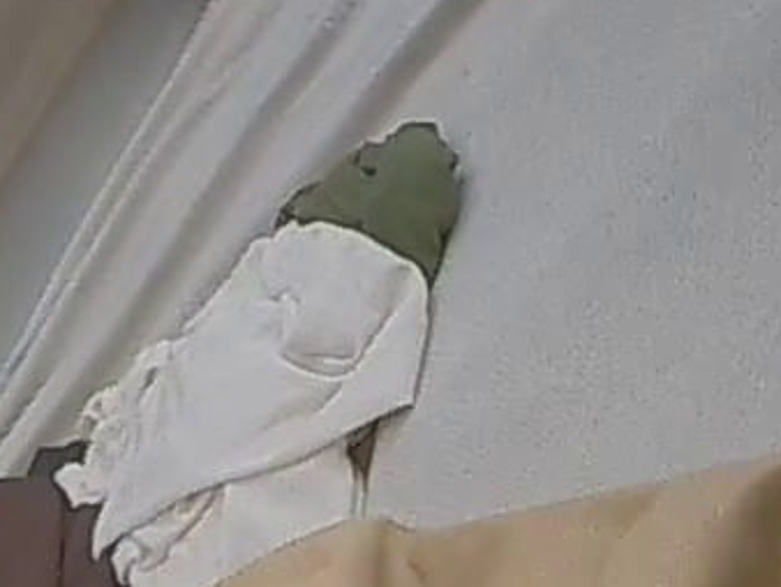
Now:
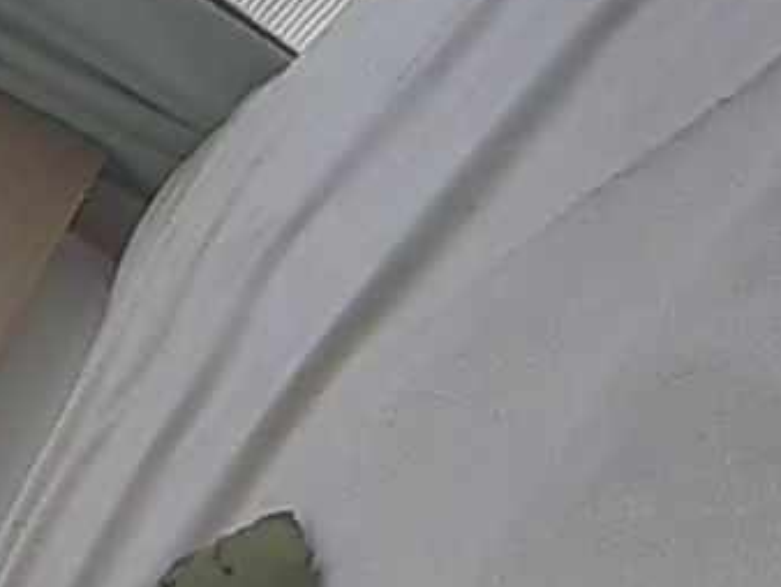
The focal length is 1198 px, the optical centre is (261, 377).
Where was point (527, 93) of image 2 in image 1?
out of view
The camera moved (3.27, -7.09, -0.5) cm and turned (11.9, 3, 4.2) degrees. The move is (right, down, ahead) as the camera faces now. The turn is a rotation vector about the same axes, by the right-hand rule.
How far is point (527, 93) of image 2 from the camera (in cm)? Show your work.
In image 1: out of view, so can't triangulate
Depth ~ 62.3 cm
